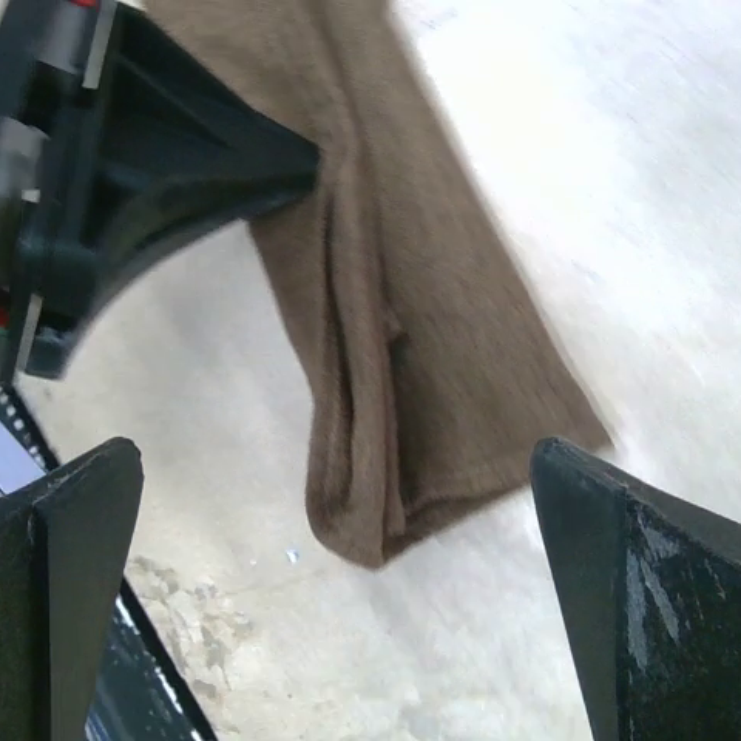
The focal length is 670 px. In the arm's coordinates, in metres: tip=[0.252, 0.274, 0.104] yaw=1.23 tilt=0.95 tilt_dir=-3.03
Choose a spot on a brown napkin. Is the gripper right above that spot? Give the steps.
Brown napkin: pixel (442, 382)
Where the gripper would land: (476, 410)
Error right in the picture ≈ -0.011 m
Error up in the picture ≈ 0.010 m
Picture right, in the arm's axes = (cos(yaw), sin(yaw)) = (cos(1.23), sin(1.23)) = (0.334, 0.942)
Picture up, in the arm's axes = (-sin(yaw), cos(yaw)) = (-0.942, 0.334)
Move = error right * picture right + error up * picture up = -0.011 * (0.334, 0.942) + 0.010 * (-0.942, 0.334) = (-0.013, -0.007) m
Target = tip + move = (0.252, 0.274) + (-0.013, -0.007) = (0.239, 0.267) m
Distance to move = sqrt((-0.013)^2 + (-0.007)^2) = 0.015 m
Lined up (within 0.02 m)? 0.015 < 0.02, so yes
